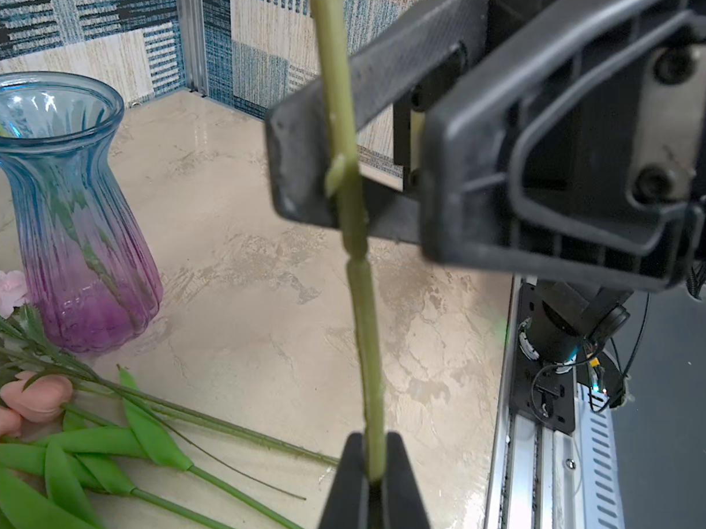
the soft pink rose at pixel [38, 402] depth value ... 12 in
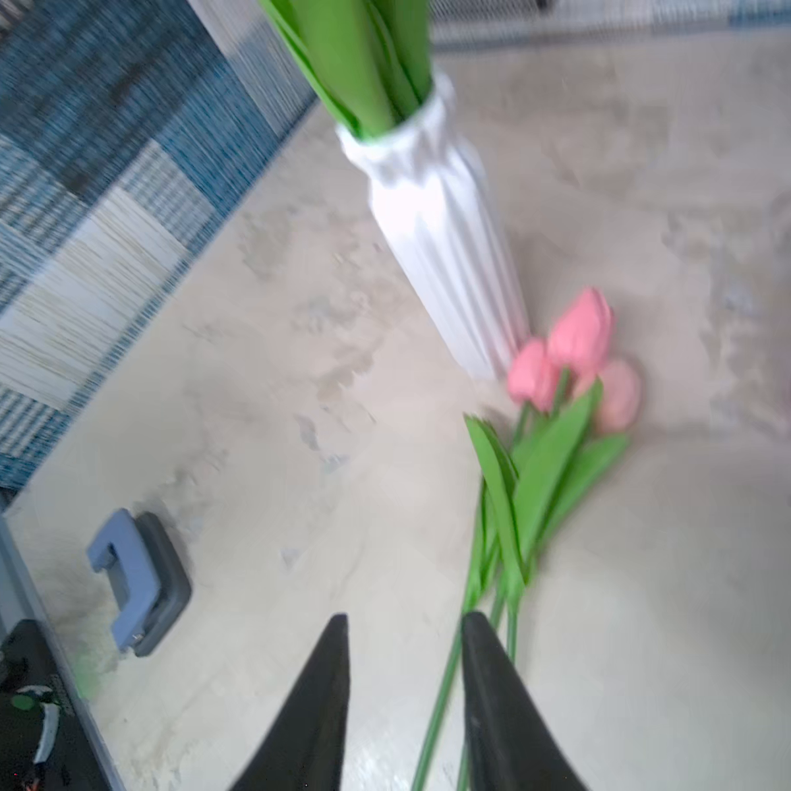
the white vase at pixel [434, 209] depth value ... 8 in
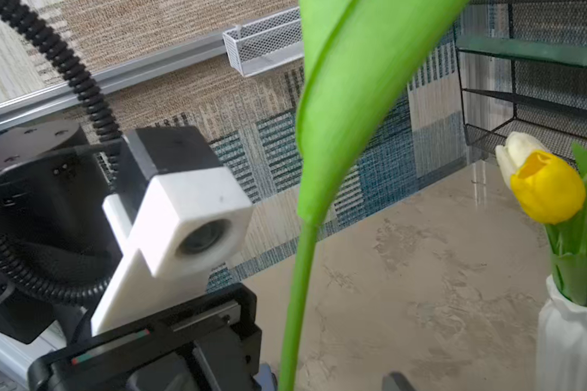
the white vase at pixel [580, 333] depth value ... 11 in
